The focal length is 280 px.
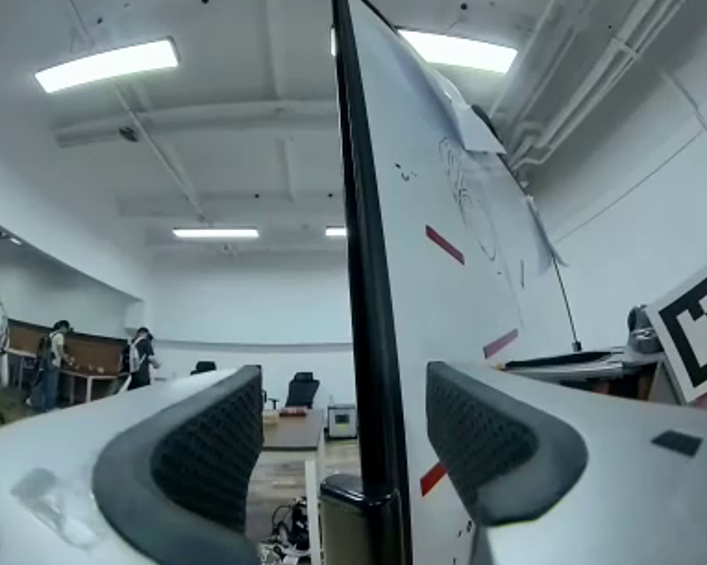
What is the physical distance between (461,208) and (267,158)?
3281 mm

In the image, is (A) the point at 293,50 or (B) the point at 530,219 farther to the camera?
(A) the point at 293,50

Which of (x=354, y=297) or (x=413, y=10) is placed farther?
(x=413, y=10)

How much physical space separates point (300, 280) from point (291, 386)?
5.529ft

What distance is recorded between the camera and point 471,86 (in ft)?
6.931

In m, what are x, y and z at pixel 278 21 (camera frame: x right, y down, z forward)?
(-0.600, -2.058, 1.587)

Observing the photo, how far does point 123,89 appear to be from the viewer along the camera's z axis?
1.864 metres

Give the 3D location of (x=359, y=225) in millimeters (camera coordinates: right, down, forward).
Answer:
(4, -32, 154)

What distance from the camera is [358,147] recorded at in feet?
0.560

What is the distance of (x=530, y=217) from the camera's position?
31.37 inches

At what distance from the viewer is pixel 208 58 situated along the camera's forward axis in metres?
1.804

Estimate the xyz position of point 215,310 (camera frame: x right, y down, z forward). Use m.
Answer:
(-2.224, 0.503, 4.300)

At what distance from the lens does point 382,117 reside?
8.31 inches

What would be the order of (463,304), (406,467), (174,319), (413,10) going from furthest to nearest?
(174,319), (413,10), (463,304), (406,467)

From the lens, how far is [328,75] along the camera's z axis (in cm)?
211.5

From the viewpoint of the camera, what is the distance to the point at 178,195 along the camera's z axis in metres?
3.496

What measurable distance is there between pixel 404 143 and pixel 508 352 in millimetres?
237

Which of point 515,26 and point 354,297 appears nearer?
point 354,297

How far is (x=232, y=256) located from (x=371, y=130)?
4969 millimetres

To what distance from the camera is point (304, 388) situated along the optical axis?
3.787 meters

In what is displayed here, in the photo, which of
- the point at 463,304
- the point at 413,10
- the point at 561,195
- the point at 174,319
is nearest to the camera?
the point at 463,304

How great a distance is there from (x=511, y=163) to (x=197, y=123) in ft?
10.933

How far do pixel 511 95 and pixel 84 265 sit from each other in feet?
19.089
